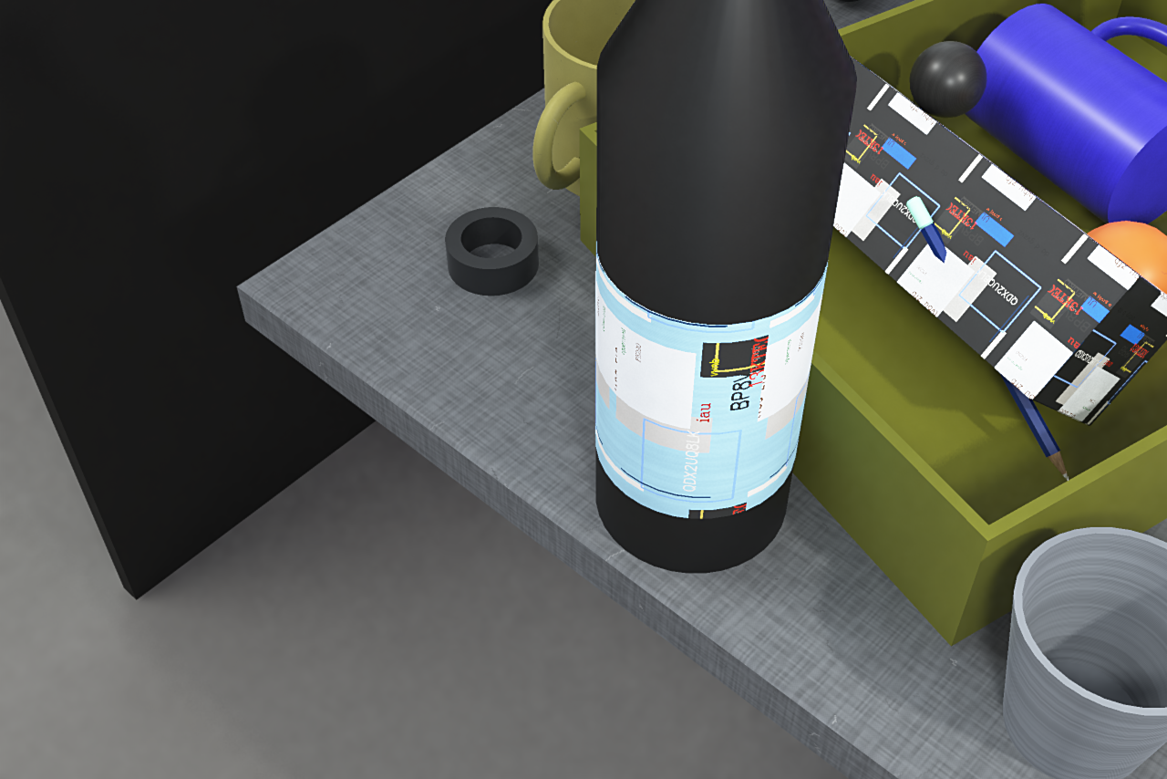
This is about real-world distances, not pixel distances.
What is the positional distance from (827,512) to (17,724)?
887mm

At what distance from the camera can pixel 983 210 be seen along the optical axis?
65.1 cm

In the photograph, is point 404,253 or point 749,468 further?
point 404,253

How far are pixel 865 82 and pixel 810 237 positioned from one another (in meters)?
0.238

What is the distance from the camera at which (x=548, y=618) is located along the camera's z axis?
4.333ft

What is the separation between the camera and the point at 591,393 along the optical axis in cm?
69.8

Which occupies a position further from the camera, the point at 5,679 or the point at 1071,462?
the point at 5,679

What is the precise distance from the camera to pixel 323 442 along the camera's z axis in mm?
1434

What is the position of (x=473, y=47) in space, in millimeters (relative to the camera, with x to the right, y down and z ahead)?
(-100, -311, 1297)

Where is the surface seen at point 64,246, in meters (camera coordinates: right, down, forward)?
(-0.386, -0.106, 1.059)

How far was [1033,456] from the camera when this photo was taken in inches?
26.23

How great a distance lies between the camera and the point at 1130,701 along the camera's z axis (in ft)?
1.899

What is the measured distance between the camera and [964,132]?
830mm

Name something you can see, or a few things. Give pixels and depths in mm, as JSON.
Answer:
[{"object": "cup", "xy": [1098, 646], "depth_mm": 581}, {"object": "ball", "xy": [948, 79], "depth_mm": 736}]

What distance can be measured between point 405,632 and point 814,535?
2.428ft

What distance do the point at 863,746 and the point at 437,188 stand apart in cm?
39.7

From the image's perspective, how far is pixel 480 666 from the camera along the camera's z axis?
1.287 metres

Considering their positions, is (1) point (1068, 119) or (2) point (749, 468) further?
(1) point (1068, 119)
